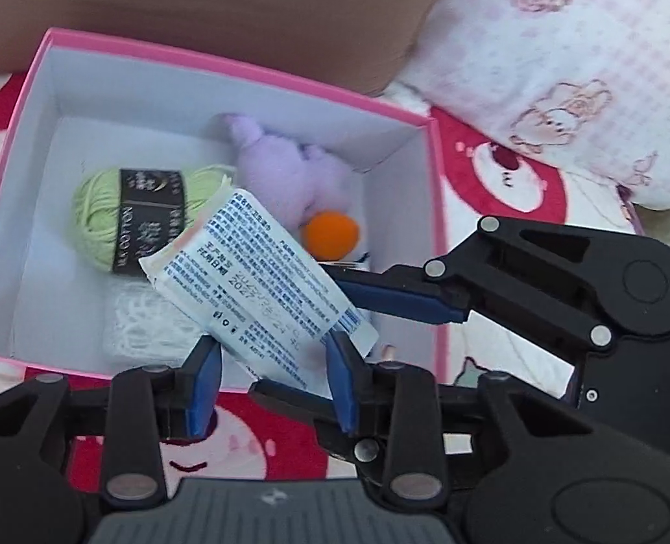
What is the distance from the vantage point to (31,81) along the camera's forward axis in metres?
0.231

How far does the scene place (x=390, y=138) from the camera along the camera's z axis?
37.6cm

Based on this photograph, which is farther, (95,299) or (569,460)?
(95,299)

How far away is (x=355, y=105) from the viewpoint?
0.331 m

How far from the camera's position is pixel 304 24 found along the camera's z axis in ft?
1.098

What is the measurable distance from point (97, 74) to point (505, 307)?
291mm

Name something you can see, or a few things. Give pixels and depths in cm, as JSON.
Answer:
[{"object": "orange ball", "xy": [331, 235], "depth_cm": 37.3}, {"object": "open pink box", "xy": [4, 196], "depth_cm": 22.5}, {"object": "pink floral pillow", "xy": [623, 47], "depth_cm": 40.1}, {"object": "purple plush", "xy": [286, 170], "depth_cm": 35.8}]

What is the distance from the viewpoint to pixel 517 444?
0.072 m

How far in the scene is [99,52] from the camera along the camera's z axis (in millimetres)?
259

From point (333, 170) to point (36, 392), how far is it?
0.331 metres

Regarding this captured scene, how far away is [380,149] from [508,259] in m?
0.248

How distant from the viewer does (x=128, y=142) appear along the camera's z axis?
350 millimetres

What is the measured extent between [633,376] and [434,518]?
10.9cm

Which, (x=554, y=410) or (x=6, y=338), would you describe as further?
(x=6, y=338)

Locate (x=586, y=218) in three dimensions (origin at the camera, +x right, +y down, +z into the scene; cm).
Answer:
(33.7, -6.4, 58.3)

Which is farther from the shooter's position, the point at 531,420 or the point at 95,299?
the point at 95,299

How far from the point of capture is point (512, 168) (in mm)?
539

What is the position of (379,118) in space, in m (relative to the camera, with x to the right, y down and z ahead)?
(0.035, -0.114, 0.349)
